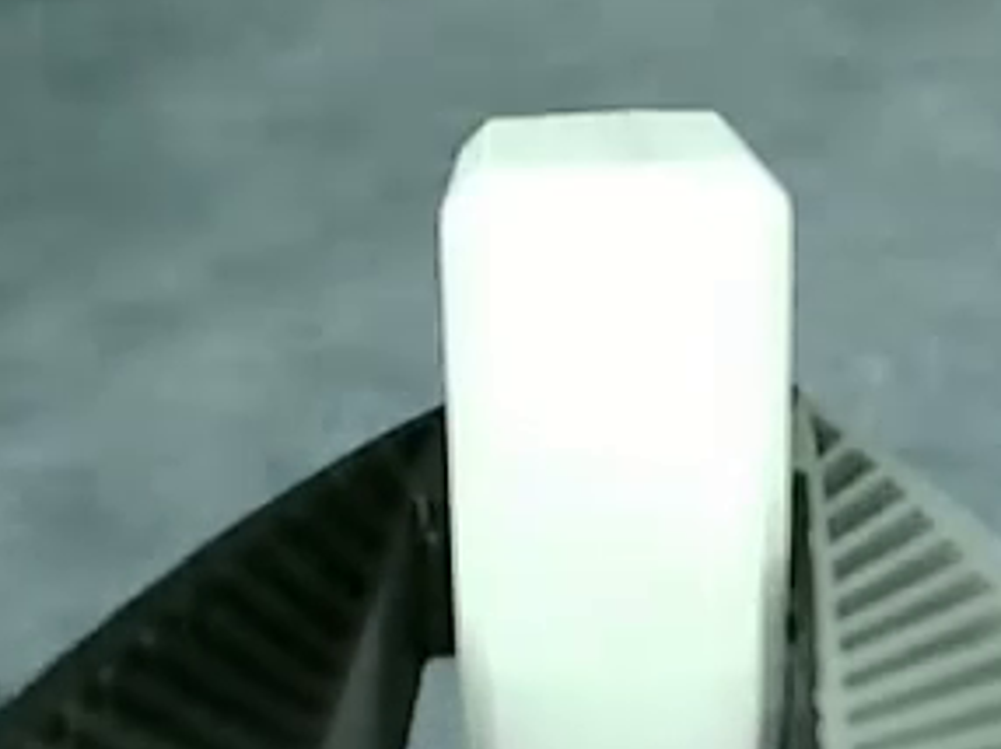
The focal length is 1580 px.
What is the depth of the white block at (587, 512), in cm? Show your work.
Real size ≈ 2.3 cm
Opposite edges: (453, 512), (785, 512)
Apparent size = 785 − 453 = 332 px
Distance from the camera = focal length × real size ÷ apparent size = 1580 × 2.3 ÷ 332 = 10.9 cm
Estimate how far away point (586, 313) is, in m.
0.104
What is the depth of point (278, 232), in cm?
22.1
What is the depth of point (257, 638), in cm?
10.2
